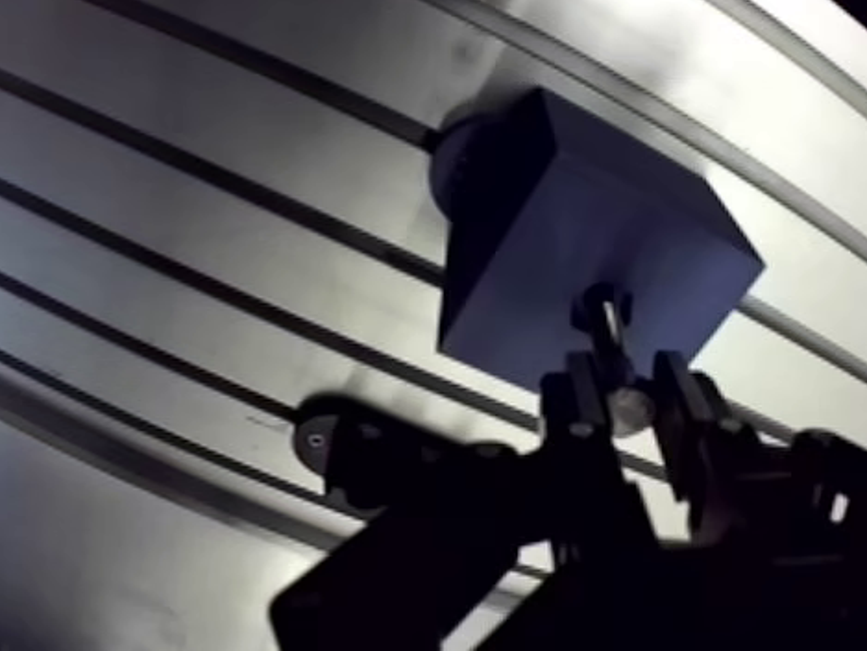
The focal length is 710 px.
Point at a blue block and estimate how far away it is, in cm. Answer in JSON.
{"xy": [579, 209], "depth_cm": 19.5}
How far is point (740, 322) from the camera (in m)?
0.30
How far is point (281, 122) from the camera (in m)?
0.25
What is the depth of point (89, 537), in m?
0.36
